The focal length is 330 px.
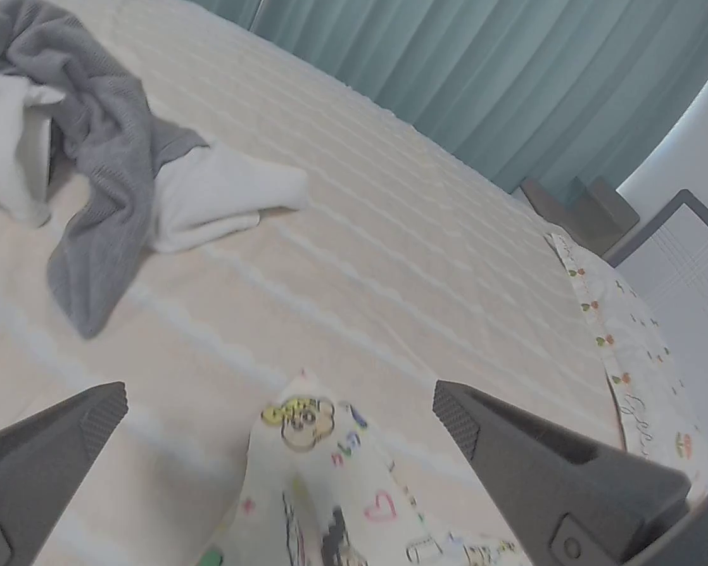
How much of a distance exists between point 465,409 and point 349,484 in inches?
6.04

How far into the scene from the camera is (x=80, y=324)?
16.4 centimetres

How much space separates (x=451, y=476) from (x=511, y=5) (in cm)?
132.7

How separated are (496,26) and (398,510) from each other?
4.387 ft

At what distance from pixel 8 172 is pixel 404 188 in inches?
22.05

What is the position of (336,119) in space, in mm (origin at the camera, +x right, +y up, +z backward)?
(-26, 334, -626)

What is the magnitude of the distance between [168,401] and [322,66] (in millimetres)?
1259

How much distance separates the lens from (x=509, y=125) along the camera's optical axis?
3.835ft

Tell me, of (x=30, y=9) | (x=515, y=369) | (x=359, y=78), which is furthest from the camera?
(x=359, y=78)

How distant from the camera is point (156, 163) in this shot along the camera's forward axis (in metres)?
0.246

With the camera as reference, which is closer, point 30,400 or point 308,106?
point 30,400

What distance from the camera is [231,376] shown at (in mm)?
219

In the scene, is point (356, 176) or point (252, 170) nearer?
point (252, 170)

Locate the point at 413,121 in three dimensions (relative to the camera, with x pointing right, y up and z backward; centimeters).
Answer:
(25.1, 61.2, -119.3)

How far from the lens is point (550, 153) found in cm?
126.6

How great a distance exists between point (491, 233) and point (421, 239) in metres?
0.275

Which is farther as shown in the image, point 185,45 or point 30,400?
point 185,45

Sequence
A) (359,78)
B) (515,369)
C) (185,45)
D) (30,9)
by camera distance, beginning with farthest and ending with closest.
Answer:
(359,78), (185,45), (515,369), (30,9)

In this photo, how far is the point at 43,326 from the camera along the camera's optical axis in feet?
0.500

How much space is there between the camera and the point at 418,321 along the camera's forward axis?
1.232ft

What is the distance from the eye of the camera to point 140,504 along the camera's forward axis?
0.142 metres

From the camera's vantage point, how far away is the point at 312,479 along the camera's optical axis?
7.67 inches

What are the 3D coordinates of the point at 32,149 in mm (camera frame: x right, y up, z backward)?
(-239, 94, -157)
